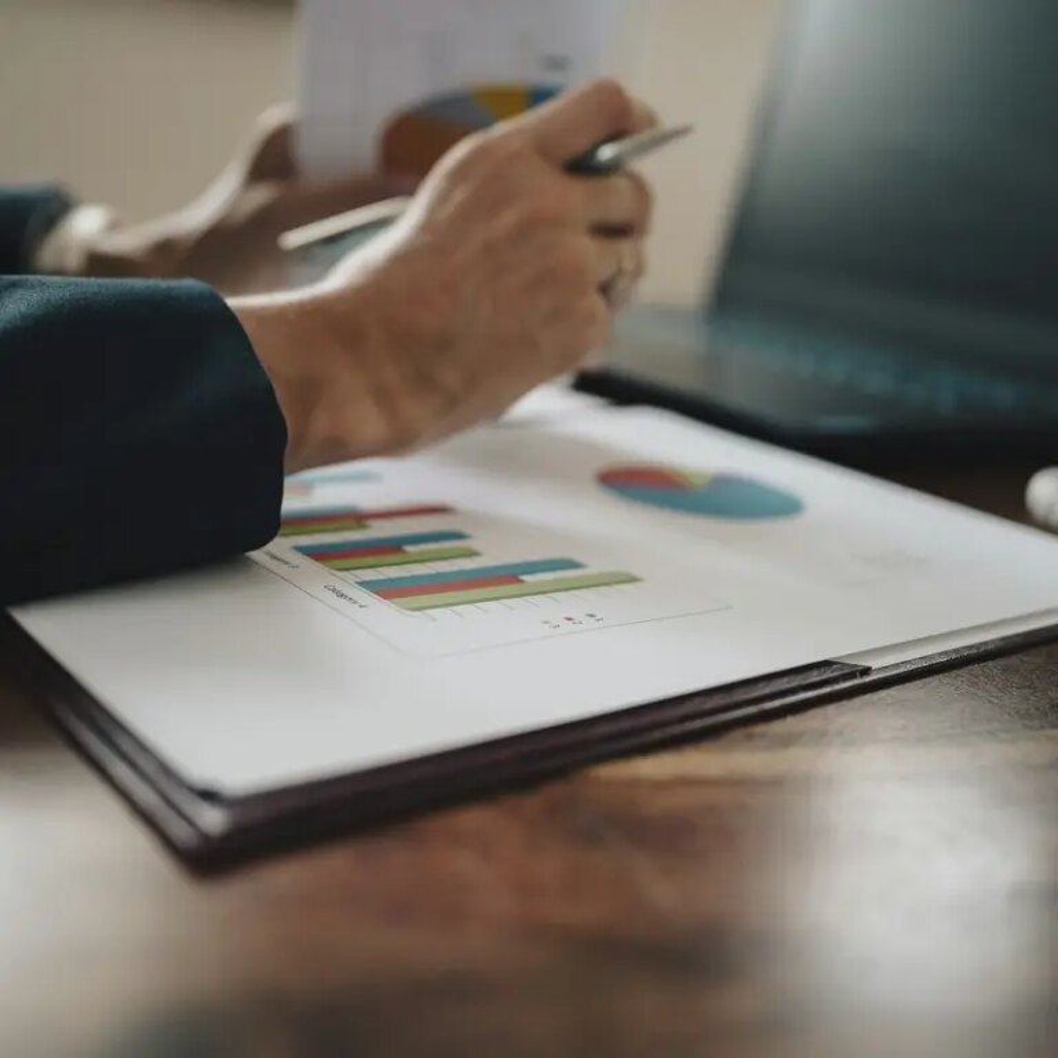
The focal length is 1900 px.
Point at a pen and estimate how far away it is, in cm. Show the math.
Pixel: (396, 208)
Edges: (280, 245), (689, 130)
Size in pixels = √((689 − 280)² + (245 − 130)²) = 425 px
Real size ≈ 13.0 cm
Depth = focal length × real size ÷ size in pixels = 1900 × 13.0 ÷ 425 = 58.1 cm
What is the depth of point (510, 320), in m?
0.542
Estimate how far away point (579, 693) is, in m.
0.399
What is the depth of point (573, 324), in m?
0.558
